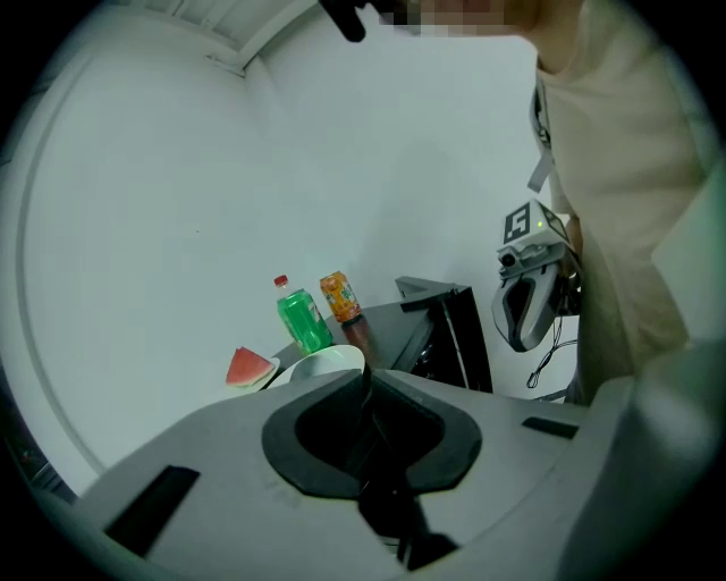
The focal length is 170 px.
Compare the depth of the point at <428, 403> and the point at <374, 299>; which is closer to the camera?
The point at <428, 403>.

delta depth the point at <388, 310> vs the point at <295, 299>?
91 mm.

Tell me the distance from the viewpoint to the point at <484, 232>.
541 mm.

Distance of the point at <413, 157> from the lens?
537 mm.

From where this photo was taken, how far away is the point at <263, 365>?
262 mm.

